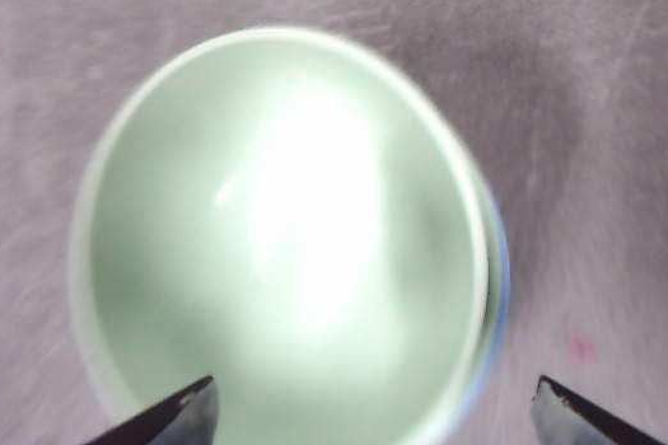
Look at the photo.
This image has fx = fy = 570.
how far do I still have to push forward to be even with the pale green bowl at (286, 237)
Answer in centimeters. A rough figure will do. about 11 centimeters
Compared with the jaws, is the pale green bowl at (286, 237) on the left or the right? left
